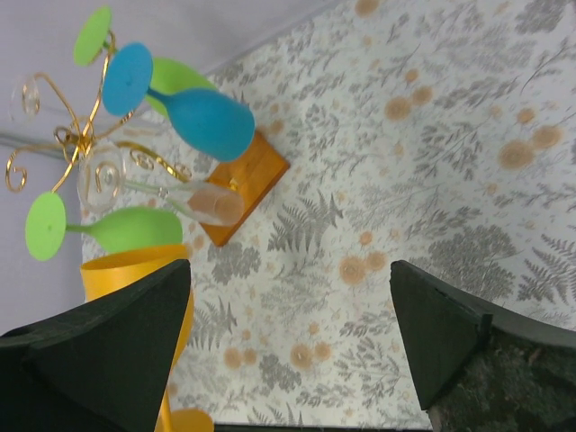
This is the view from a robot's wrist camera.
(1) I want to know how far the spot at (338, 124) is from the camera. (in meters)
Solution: Around 0.604 meters.
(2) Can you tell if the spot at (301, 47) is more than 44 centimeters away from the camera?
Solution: yes
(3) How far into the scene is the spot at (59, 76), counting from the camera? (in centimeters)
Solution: I'd say 71.8 centimeters.
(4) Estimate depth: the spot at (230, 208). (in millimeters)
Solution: Roughly 518 millimeters from the viewpoint.
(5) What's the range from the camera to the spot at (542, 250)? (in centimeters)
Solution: About 44.6 centimeters from the camera.
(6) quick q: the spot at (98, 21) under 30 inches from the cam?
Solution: yes
